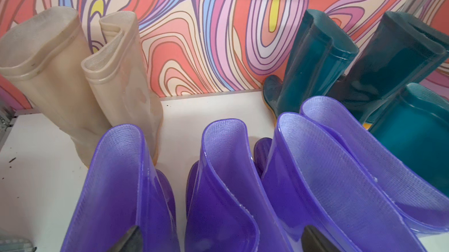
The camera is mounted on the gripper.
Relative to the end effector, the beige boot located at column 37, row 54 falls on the left.
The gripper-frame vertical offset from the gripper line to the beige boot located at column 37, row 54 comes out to 58 mm up.
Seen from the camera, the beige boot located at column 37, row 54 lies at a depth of 230 mm.
